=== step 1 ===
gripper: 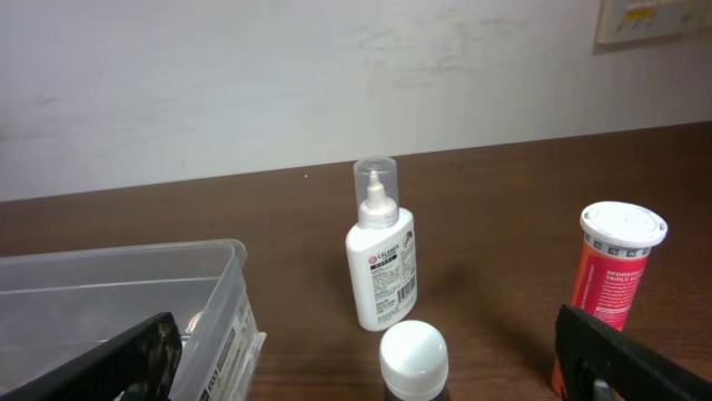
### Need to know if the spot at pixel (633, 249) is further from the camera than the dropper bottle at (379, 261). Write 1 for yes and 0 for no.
0

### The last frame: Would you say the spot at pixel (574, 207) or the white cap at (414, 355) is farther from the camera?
the spot at pixel (574, 207)

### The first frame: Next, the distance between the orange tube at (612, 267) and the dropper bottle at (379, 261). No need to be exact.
approximately 14 cm

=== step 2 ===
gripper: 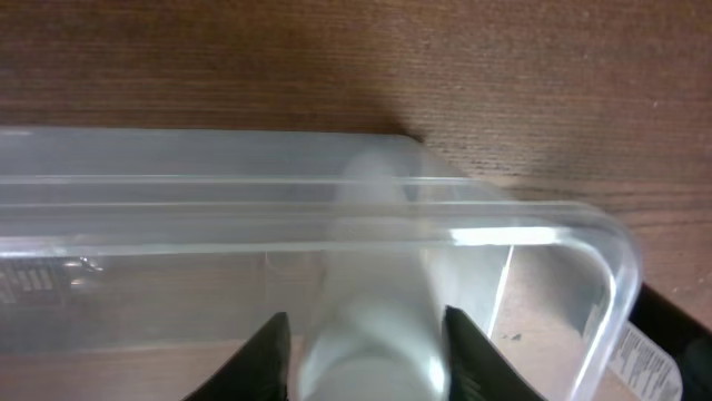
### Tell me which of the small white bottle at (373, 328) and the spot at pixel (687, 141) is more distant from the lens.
the spot at pixel (687, 141)

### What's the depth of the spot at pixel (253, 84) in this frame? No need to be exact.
approximately 14 cm

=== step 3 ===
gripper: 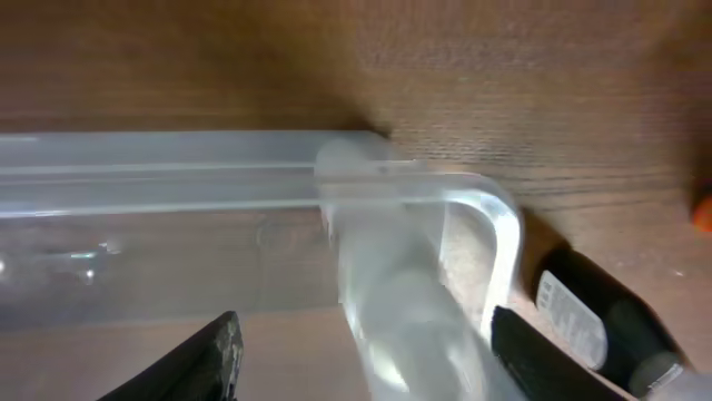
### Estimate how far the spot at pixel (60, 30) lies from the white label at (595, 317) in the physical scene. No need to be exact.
approximately 29 cm

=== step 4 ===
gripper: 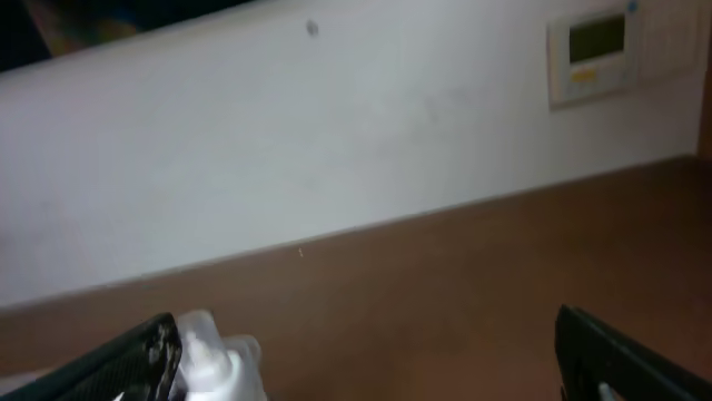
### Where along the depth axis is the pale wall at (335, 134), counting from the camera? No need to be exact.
approximately 59 cm

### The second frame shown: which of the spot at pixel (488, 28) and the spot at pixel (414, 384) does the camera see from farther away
the spot at pixel (488, 28)

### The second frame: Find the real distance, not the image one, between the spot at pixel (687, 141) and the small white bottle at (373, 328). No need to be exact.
approximately 20 cm

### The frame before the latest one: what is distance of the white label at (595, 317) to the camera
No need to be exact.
approximately 19 cm

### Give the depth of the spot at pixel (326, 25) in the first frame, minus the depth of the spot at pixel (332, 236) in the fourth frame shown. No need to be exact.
-11 cm

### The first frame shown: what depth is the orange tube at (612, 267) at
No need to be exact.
approximately 17 cm

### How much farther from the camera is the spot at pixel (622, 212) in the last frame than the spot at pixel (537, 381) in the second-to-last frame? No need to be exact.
42 cm

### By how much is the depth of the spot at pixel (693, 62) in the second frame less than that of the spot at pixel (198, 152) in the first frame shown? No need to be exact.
47 cm

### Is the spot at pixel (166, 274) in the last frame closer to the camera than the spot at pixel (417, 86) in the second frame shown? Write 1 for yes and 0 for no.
0

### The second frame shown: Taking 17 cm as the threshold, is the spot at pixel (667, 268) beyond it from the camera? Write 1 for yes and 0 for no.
1

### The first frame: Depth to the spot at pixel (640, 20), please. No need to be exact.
approximately 49 cm

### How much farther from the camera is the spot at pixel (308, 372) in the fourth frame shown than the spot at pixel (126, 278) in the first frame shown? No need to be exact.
8 cm

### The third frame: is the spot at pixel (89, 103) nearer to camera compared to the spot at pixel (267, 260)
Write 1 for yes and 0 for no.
1

